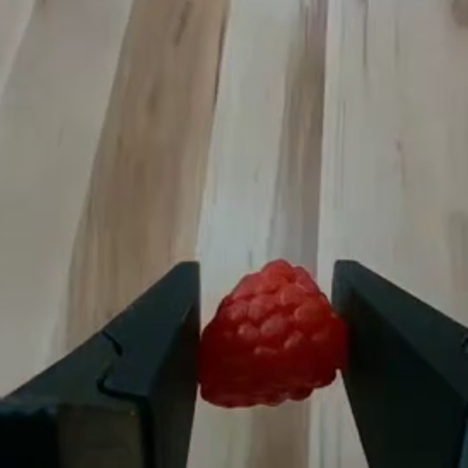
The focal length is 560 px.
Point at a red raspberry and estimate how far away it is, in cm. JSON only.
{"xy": [274, 342], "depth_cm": 9.2}
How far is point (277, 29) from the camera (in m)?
0.245
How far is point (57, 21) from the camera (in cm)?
24.6
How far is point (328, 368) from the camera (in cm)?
9.3
